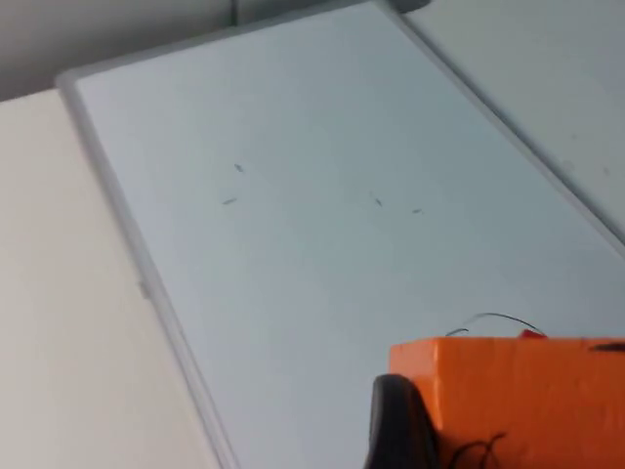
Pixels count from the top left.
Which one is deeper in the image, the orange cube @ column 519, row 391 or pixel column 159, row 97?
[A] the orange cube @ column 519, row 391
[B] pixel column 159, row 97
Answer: B
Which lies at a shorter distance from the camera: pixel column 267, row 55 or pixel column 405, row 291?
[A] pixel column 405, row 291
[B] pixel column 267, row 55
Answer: A
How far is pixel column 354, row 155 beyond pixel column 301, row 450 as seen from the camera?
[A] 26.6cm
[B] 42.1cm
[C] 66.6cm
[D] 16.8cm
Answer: D
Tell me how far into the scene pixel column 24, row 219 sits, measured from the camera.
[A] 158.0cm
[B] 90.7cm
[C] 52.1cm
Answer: C
